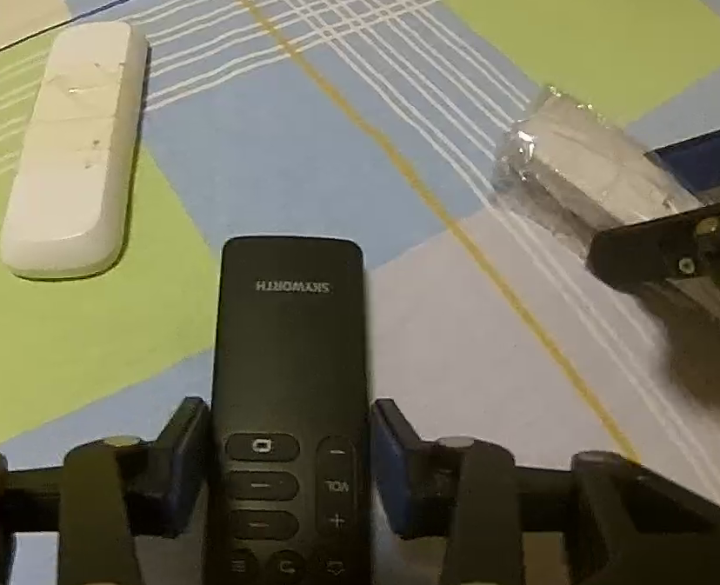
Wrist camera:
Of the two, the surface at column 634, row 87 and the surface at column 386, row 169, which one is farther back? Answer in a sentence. Of the surface at column 634, row 87 and the surface at column 386, row 169, the one sitting further away is the surface at column 634, row 87.
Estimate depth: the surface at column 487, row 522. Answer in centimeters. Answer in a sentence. The depth of the surface at column 487, row 522 is 7.9 cm.
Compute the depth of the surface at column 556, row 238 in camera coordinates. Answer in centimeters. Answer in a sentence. The range from the camera to the surface at column 556, row 238 is 20.6 cm.
